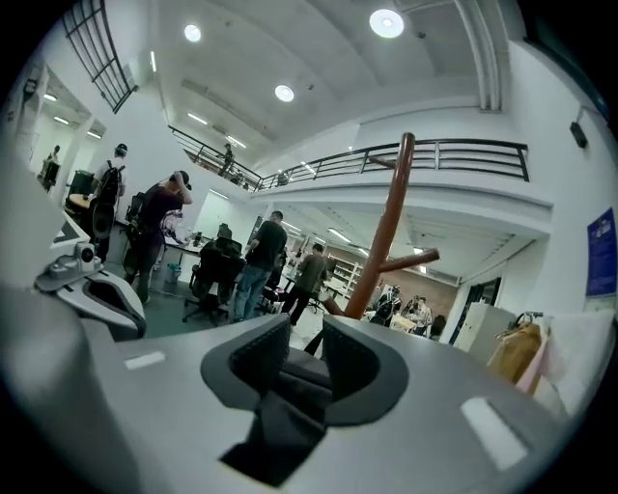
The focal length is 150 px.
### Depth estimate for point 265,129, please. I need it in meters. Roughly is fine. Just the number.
5.58

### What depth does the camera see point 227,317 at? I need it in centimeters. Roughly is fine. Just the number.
201

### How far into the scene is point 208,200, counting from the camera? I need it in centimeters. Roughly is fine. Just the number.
594

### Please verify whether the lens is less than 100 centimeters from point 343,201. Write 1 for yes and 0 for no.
0

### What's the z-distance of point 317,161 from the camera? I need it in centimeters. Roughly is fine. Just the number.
359

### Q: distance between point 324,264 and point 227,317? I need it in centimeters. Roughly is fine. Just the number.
179

